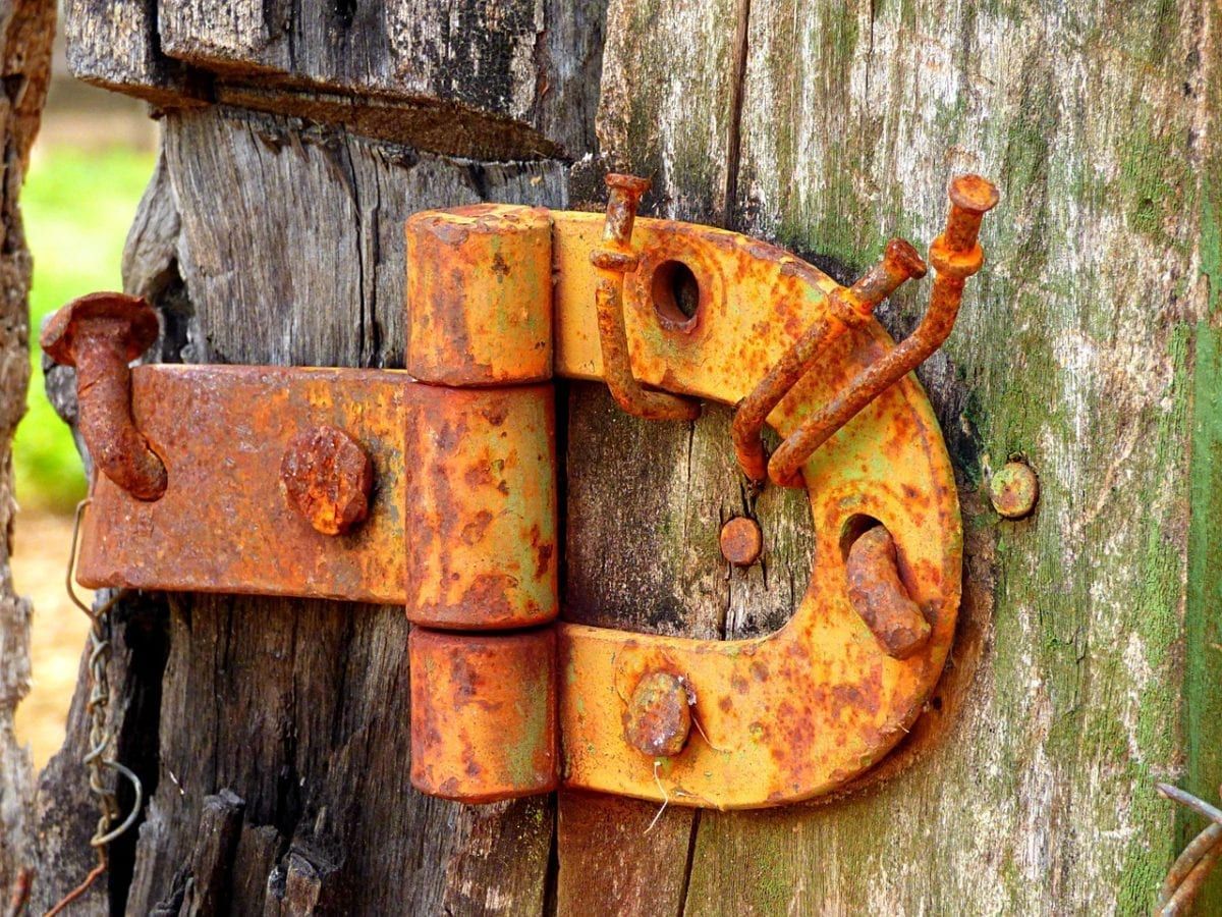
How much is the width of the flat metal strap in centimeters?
4.7 centimetres.
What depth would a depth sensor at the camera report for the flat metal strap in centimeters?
46.2 centimetres.
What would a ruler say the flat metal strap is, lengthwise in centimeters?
6.6 centimetres.
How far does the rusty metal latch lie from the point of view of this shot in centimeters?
42.6 centimetres.
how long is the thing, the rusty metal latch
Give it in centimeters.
16.5 centimetres.
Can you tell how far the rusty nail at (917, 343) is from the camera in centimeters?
38.8 centimetres.
